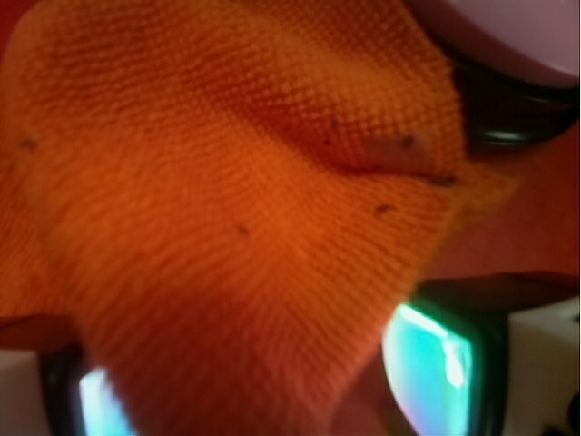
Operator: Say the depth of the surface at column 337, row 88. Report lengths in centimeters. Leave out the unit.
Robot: 6.1
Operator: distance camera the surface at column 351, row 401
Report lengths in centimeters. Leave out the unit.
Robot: 7.8
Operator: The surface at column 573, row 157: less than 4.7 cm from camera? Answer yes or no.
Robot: no
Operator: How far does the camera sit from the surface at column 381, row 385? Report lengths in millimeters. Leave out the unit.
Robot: 78
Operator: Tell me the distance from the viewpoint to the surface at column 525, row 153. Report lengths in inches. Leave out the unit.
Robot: 3.1
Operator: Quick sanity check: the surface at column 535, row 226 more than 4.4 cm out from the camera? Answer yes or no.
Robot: yes
